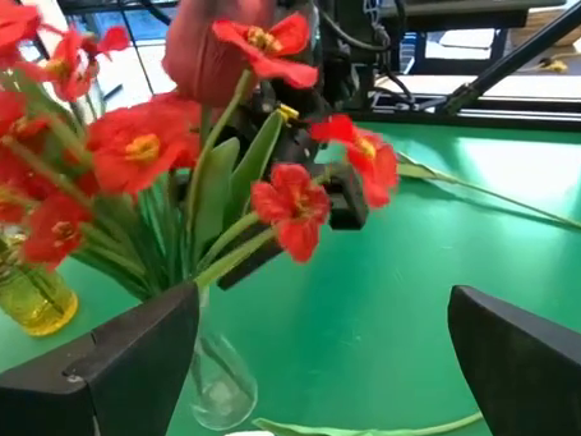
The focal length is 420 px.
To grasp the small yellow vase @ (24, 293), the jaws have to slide left.
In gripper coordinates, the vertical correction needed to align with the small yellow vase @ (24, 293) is 144mm down.
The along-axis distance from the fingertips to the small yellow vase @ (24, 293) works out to 278mm.
